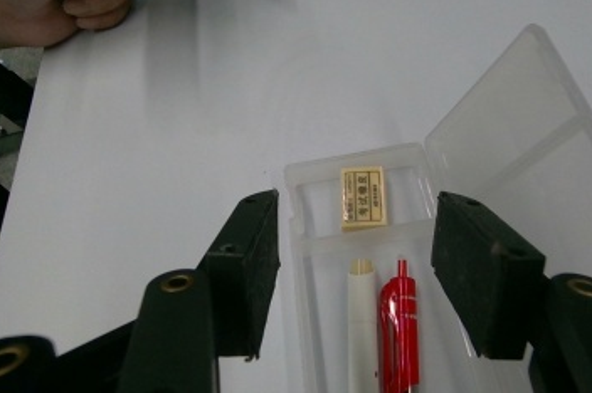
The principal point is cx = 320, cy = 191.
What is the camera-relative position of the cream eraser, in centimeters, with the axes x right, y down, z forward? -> (2.0, 0.3, 18.0)
